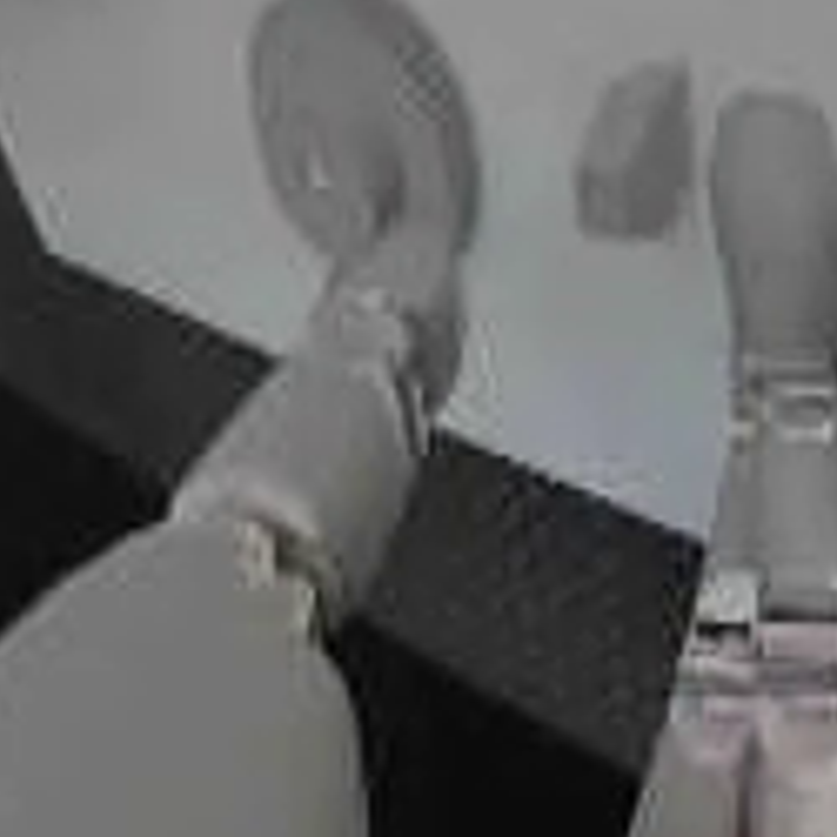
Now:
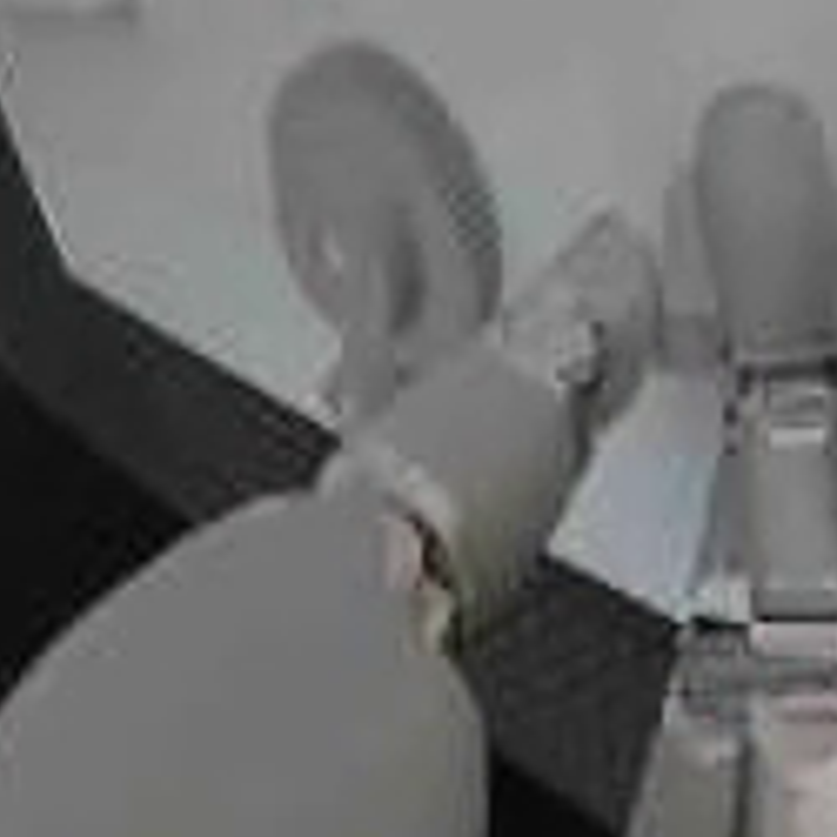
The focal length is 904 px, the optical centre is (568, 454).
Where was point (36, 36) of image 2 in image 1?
[13, 0]
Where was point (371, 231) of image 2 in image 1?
[353, 146]
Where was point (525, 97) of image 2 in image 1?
[499, 3]
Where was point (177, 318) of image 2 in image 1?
[159, 273]
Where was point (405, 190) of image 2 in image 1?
[384, 103]
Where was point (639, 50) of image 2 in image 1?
out of view
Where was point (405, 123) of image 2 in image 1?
[383, 37]
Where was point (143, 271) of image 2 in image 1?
[124, 229]
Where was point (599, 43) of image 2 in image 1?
out of view
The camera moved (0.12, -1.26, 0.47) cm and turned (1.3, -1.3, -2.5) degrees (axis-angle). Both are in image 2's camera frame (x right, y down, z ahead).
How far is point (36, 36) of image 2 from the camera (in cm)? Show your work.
Match in image 1: (13, 0)
Lens distortion: too large to triangulate
Estimated depth ~ 25.7 cm
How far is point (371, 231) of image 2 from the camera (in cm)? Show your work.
Match in image 1: (353, 146)
Lens distortion: too large to triangulate
Estimated depth ~ 17.4 cm
